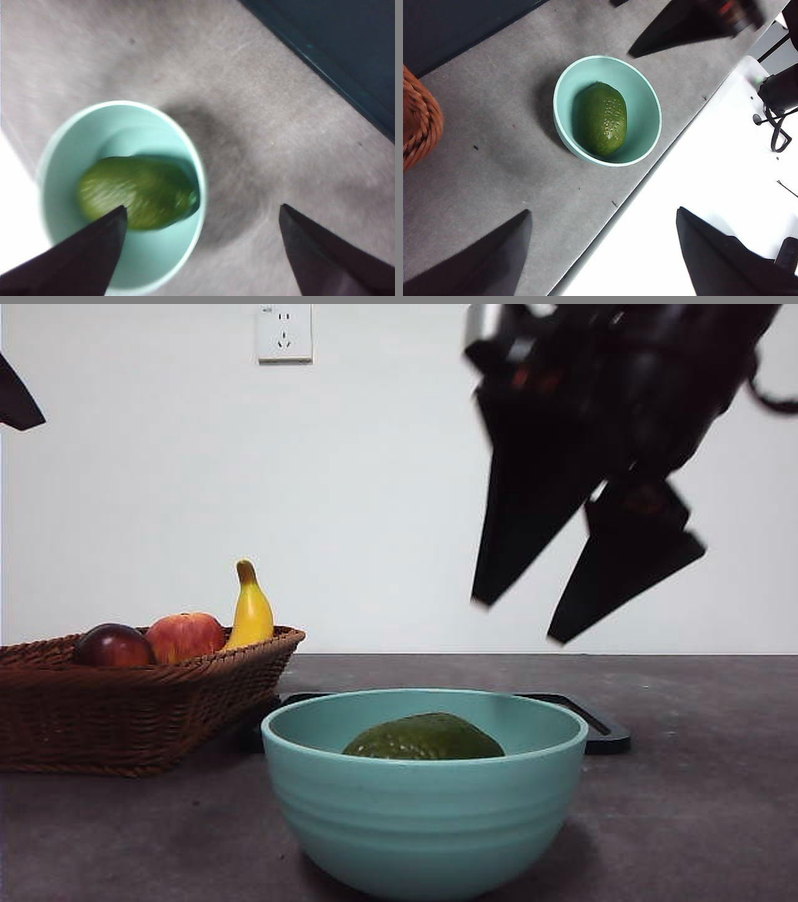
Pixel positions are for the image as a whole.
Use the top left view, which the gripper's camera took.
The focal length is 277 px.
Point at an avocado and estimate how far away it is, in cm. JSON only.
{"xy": [133, 192], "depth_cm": 17.8}
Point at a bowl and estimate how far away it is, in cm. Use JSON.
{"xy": [123, 126], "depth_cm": 21.2}
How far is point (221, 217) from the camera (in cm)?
21.2
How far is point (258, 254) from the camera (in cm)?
20.3
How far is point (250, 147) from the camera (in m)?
0.21
